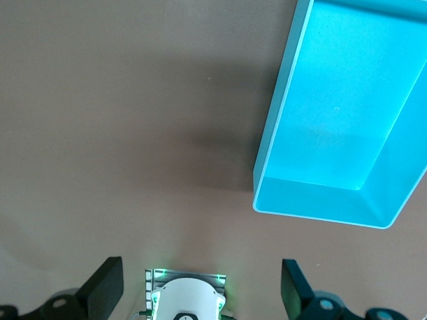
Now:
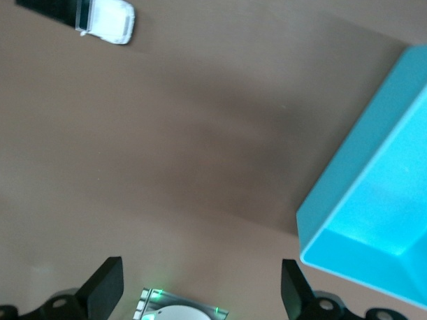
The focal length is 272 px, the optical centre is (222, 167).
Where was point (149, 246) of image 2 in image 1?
[137, 231]
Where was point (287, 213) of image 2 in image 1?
[246, 173]
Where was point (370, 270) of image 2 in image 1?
[326, 207]
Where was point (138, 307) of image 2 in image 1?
[147, 288]
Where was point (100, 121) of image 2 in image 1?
[60, 130]
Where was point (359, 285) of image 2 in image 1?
[334, 225]
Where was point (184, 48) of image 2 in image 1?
[108, 49]
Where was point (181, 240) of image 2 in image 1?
[163, 219]
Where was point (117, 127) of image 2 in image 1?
[76, 132]
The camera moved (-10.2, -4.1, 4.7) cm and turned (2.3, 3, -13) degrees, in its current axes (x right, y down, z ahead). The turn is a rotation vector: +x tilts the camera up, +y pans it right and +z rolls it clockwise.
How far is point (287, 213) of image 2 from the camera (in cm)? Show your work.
Same point in image 1: (246, 173)
Lens distortion: small
Corrected for the turn = (246, 173) rotated by (-2.3, -3, 13) degrees = (229, 187)
Shift in x = 229 − 287 = -58 px
Pixels from centre = 229 − 222 = 7 px
Depth = (focal length × move right − pixels from centre × move ahead) ÷ shift = (272 × (-10.2) − 7 × 4.7) ÷ (-58) = (-2774.4 − 32.9) ÷ (-58) = -2807.3 ÷ (-58) = 48.4 cm
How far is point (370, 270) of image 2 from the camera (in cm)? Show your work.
Same point in image 1: (326, 207)
Lens distortion: small
Corrected for the turn = (326, 207) rotated by (-2.3, -3, 13) degrees = (298, 238)
Shift in x = 298 − 370 = -72 px
Pixels from centre = 298 − 222 = 76 px
Depth = (focal length × move right − pixels from centre × move ahead) ÷ shift = (272 × (-10.2) − 76 × 4.7) ÷ (-72) = (-2774.4 − 357.2) ÷ (-72) = -3131.6 ÷ (-72) = 43.5 cm
